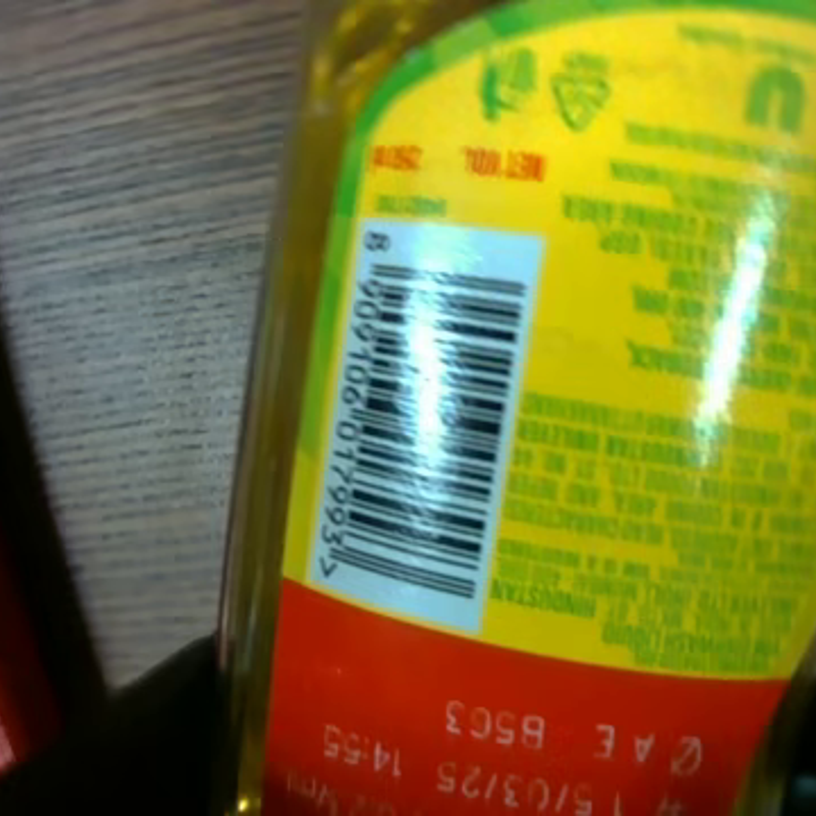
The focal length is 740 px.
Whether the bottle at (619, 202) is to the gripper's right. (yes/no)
Yes

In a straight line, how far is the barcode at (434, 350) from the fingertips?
5.1 cm in a straight line.

